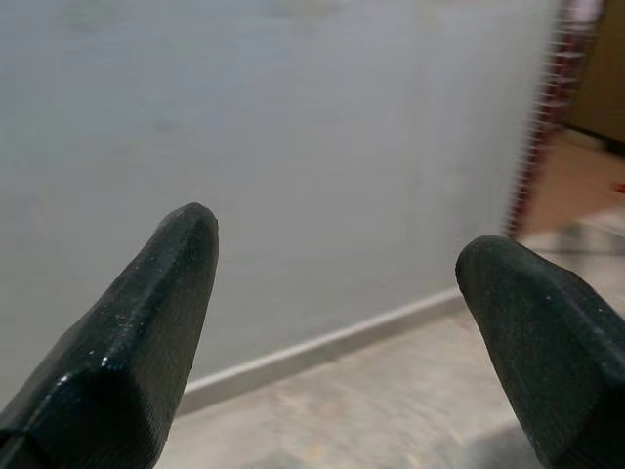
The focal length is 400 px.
the point at (186,263) distance to camera	75 mm
sensor-to-point at (328,219) distance	814 mm
the point at (441,198) observed depth	895 mm
camera range to the point at (328,238)	837 mm
the point at (383,209) or the point at (202,266) farther away	The point at (383,209)
lens-to-point at (451,102) distance	796 mm
line length the point at (328,219) to the point at (451,102)	343 mm
